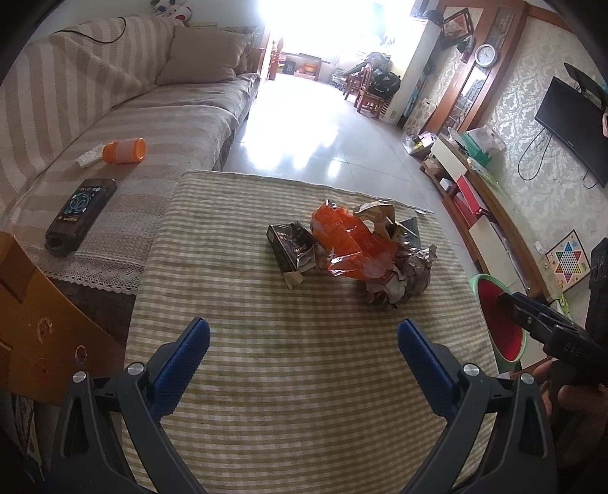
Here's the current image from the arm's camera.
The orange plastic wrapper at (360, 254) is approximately 11 cm in width.
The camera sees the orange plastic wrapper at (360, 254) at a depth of 23 cm.
